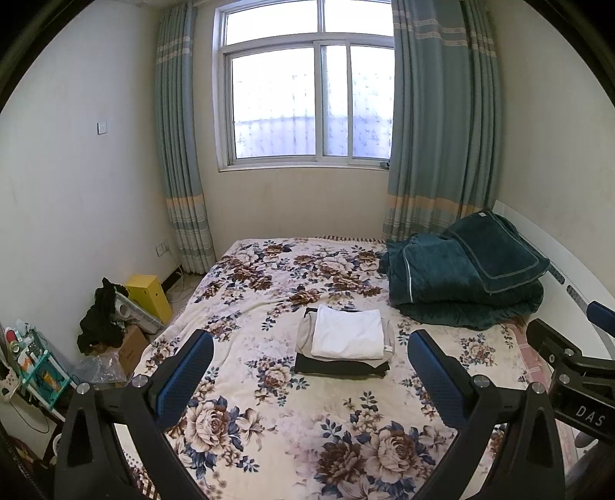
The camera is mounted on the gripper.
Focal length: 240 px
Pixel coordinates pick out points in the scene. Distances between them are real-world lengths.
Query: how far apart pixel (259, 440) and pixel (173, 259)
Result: 191 cm.
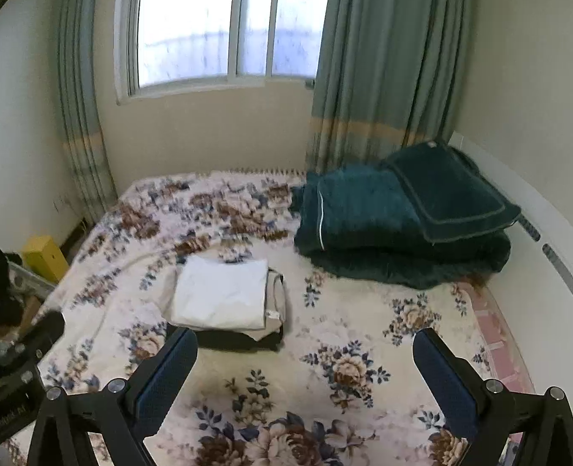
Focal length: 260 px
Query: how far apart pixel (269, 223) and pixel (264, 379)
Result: 62 cm.
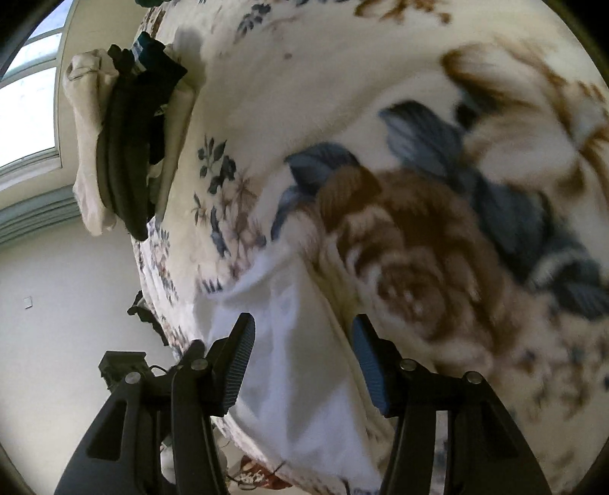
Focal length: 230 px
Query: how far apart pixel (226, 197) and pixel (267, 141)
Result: 8 cm.
